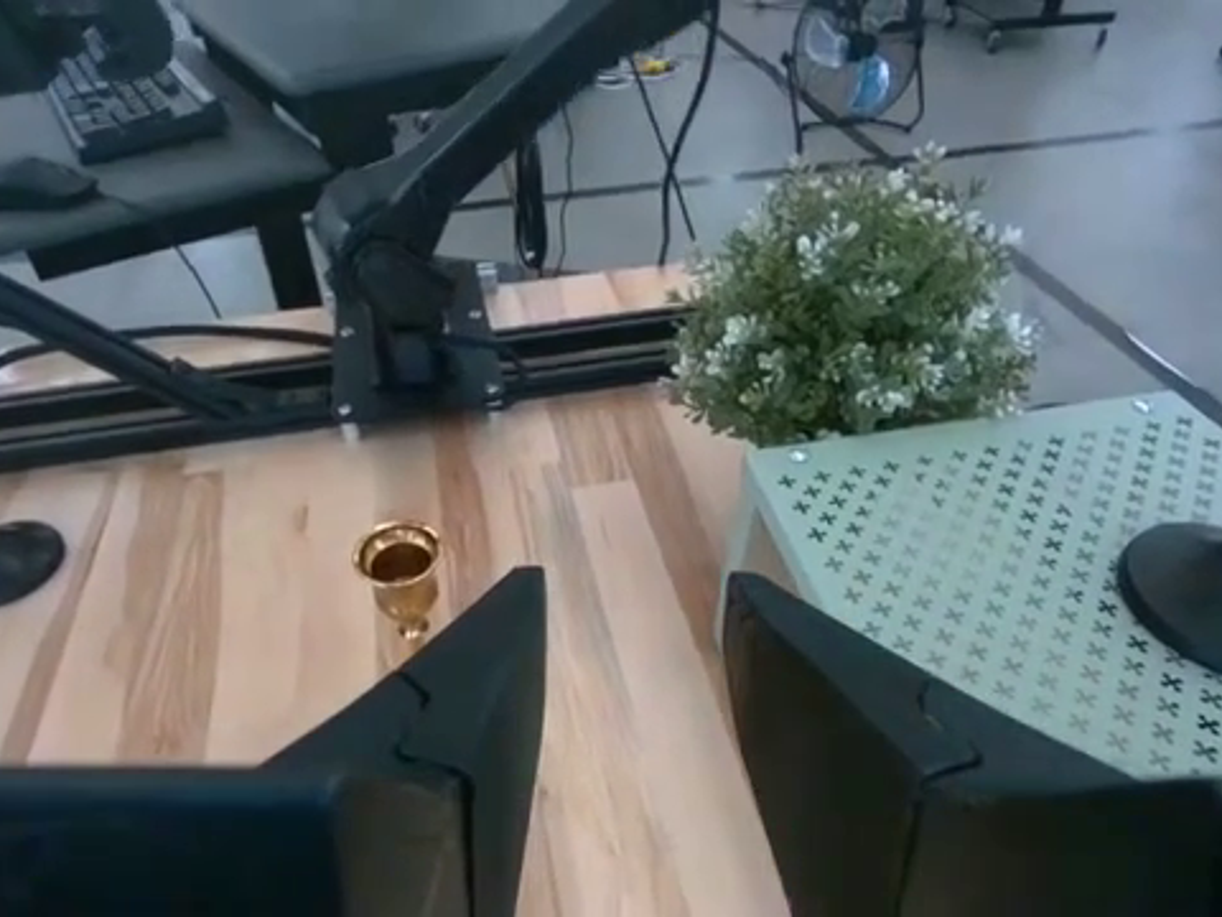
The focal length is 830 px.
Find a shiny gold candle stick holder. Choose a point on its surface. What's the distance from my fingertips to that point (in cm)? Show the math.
Where the fingertips would meet: at (637, 603), depth ≈ 10.9 cm
Shiny gold candle stick holder: at (400, 548), depth ≈ 30.9 cm
Ahead = object depth - fingertip depth = 30.9 - 10.9 = 20.0 cm
Right of the fingertips ≈ -6.9 cm
Down from the fingertips ≈ 1.4 cm
Total distance = √(ahead² + right² + down²) = √(20.0² + (-6.9)² + 1.4²) = 21.2 cm
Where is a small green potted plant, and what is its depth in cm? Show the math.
Position in the image: (854, 334)
Opposite edges: (689, 317), (1009, 274)
Apparent span = √((1009 - 689)² + (317 - 274)²) = 323 px
Physical span ≈ 15.2 cm
Depth = focal length × physical span / apparent span = 830 × 15.2 / 323 = 39.1 cm
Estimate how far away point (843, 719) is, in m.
0.07
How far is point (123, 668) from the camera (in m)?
0.46
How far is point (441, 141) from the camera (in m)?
0.55
